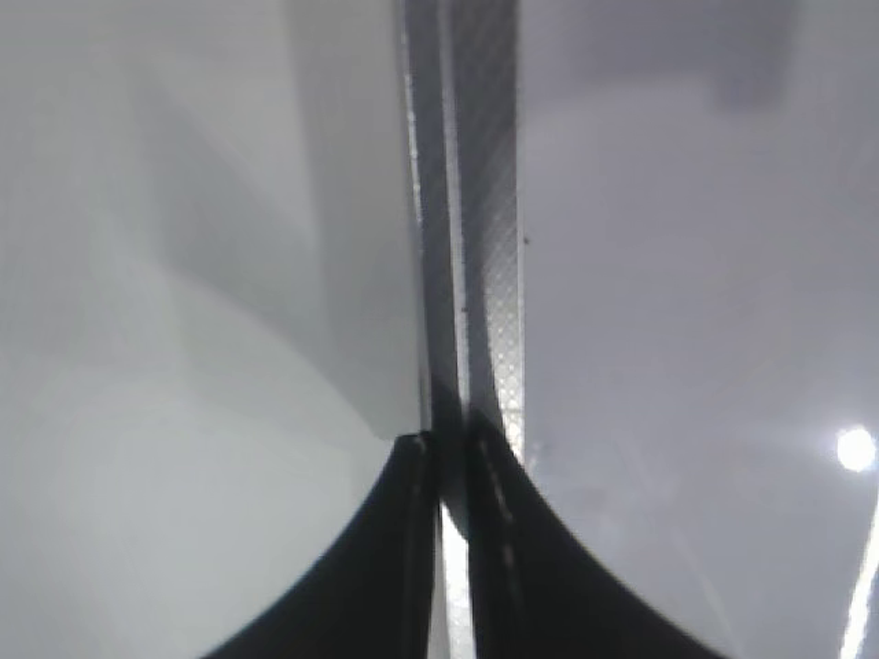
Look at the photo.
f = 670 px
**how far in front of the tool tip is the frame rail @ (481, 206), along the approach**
2.2 cm

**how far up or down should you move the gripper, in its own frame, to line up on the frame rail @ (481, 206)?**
4.9 cm up

